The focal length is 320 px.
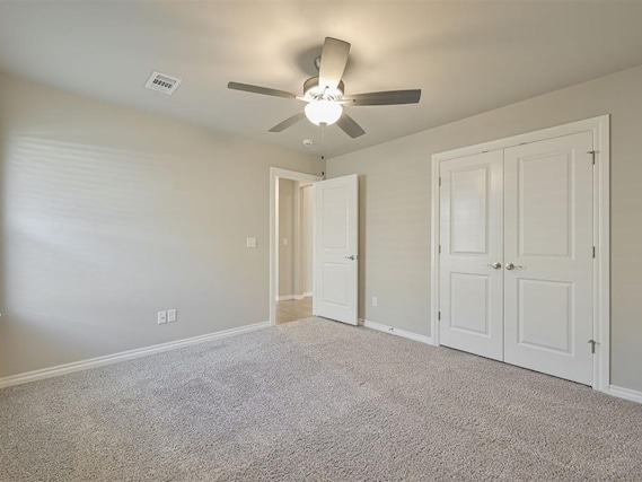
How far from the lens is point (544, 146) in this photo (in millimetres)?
2769

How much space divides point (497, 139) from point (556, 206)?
32.1 inches

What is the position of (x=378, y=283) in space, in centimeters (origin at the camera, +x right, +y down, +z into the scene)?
(74, 55, 415)

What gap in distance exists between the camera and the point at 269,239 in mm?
4138

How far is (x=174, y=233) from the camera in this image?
3.32 metres

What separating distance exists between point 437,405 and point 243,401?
1.37 meters

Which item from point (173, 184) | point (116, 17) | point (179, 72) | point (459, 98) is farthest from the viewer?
point (173, 184)

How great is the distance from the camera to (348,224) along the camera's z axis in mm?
4327

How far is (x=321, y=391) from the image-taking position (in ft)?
8.00

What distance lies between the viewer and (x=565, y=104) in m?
2.66

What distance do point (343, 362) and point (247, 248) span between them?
180cm

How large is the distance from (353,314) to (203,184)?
2471 millimetres

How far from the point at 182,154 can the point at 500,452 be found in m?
3.59

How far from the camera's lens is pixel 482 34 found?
76.2 inches

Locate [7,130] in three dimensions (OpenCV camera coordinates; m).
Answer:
(-2.41, -0.85, 2.43)

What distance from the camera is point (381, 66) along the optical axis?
7.41ft

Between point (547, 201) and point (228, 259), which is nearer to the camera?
point (547, 201)

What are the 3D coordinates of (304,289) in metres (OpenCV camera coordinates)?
(-0.35, 0.98, 6.48)

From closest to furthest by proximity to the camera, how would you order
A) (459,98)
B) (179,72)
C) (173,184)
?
(179,72)
(459,98)
(173,184)

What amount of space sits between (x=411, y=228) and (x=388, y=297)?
35.8 inches

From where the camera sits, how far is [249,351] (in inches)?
128

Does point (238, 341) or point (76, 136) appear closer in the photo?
point (76, 136)

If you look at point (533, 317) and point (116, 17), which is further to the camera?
point (533, 317)
